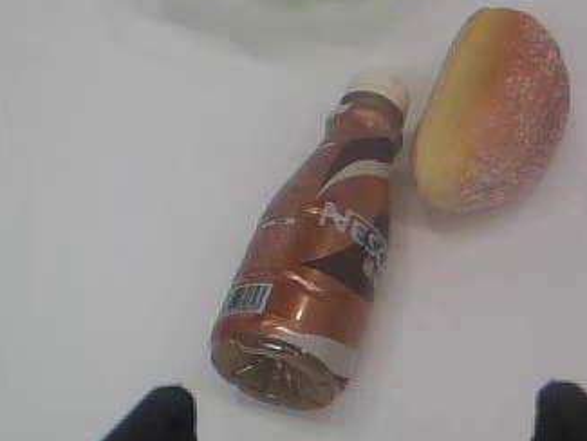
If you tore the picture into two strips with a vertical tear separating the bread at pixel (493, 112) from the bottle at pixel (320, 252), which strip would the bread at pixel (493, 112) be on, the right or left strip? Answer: right
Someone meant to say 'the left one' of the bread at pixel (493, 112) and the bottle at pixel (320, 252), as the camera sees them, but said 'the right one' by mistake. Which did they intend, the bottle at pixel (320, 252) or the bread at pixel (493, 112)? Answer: the bottle
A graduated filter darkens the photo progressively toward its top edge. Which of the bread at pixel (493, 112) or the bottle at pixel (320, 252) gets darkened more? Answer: the bread
